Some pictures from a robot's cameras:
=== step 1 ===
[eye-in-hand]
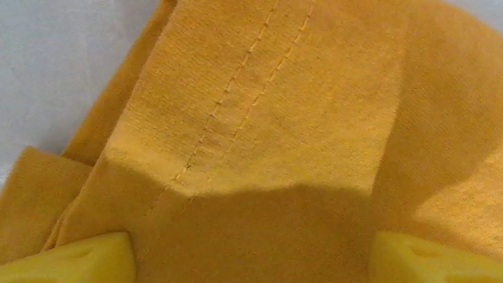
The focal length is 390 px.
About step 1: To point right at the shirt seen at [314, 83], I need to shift 14 mm right and 37 mm up.
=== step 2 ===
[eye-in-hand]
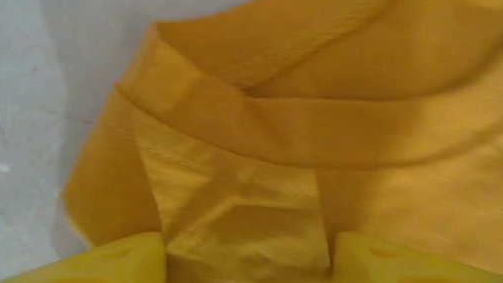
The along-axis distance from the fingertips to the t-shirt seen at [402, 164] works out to 23 mm.
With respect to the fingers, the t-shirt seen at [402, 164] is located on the right.
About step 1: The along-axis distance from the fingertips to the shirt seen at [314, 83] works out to 14 mm.
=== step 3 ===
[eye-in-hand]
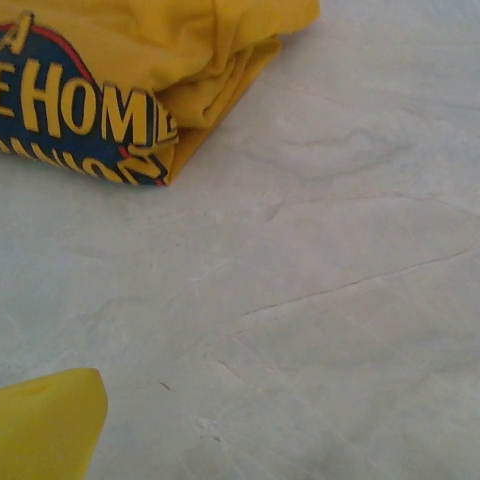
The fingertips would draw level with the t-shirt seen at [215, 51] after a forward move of 158 mm.
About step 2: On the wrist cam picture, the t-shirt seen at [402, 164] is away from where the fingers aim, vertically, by 9 mm up.
